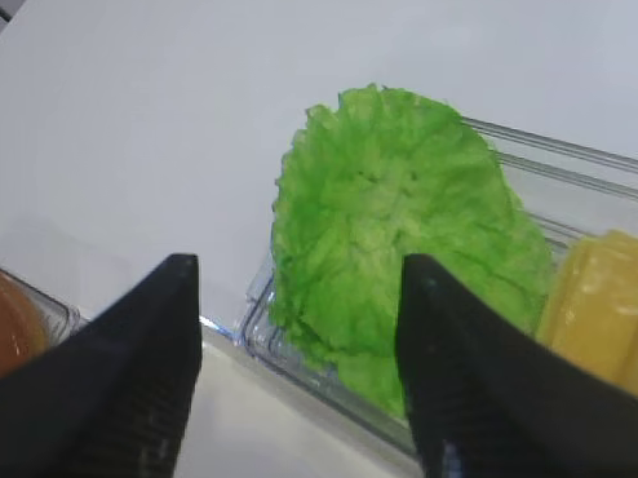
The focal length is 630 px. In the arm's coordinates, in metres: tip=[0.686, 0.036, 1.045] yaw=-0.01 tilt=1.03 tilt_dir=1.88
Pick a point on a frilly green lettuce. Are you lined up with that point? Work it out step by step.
Frilly green lettuce: at (399, 217)
Going straight down, the gripper lands at: (511, 456)
Gap right in the picture ≈ -0.021 m
Gap up in the picture ≈ 0.092 m
Picture right, in the arm's axes = (cos(yaw), sin(yaw)) = (cos(-0.01), sin(-0.01)) = (1.000, -0.010)
Picture up, in the arm's axes = (-sin(yaw), cos(yaw)) = (0.010, 1.000)
Move = gap right · picture right + gap up · picture up = -0.021 · (1.000, -0.010) + 0.092 · (0.010, 1.000) = (-0.020, 0.092) m
New position = tip + move = (0.686, 0.036) + (-0.020, 0.092) = (0.666, 0.128) m
Length of the move = √((-0.020)² + 0.092²) = 0.094 m
Lined up (within 0.02 m)? 0.094 ≥ 0.02, so no
